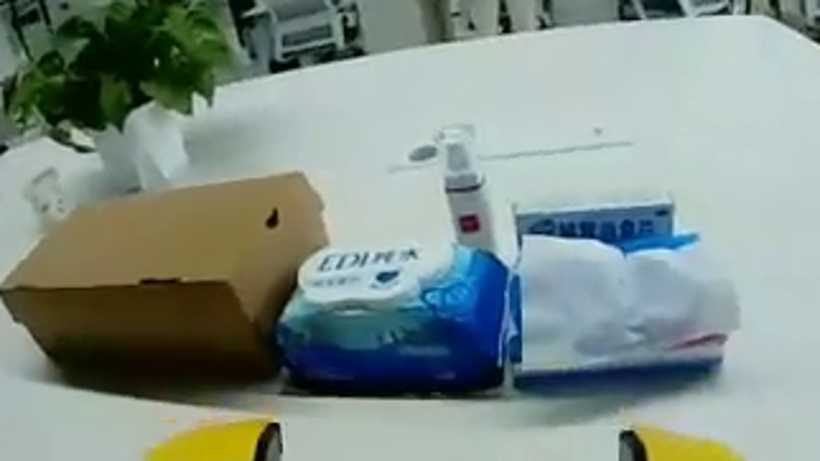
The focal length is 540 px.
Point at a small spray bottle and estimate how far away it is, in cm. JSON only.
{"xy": [462, 182], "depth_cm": 38.6}
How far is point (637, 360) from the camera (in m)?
0.29
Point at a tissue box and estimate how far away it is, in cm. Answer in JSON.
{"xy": [401, 317], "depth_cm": 31.5}
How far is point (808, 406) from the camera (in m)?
0.24
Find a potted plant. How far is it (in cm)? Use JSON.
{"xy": [123, 72], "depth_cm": 66.0}
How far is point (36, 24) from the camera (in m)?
4.73
